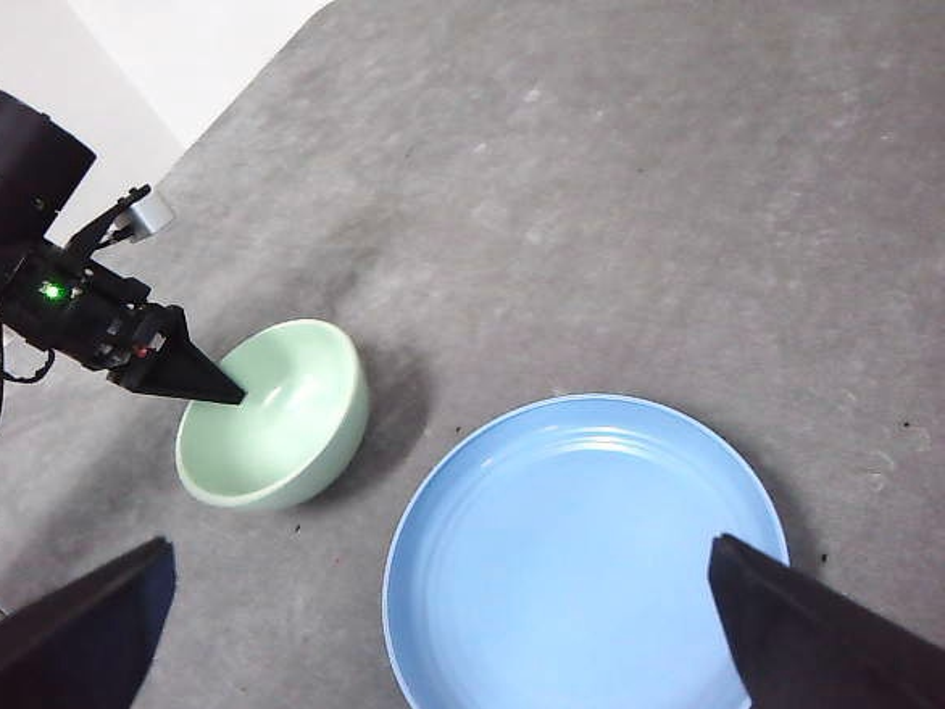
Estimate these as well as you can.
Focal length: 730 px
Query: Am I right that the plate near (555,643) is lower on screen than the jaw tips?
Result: Yes.
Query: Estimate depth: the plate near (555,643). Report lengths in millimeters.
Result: In this image, the depth of the plate near (555,643) is roughly 356 mm.
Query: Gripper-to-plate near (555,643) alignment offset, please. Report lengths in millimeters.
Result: For a straight-on approach to the plate near (555,643), shift the end effector 55 mm to the right and 175 mm down.
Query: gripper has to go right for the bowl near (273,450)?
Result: No
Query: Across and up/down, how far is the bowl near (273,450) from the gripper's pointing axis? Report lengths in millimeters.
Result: To line the gripper up with the bowl near (273,450) in its own frame, it should move 116 mm to the left and 151 mm down.
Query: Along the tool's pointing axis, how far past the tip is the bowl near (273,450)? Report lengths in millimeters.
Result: To be level with the bowl near (273,450), the gripper must still advance 345 mm.
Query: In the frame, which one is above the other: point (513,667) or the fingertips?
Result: The fingertips appear above point (513,667) in the frame.
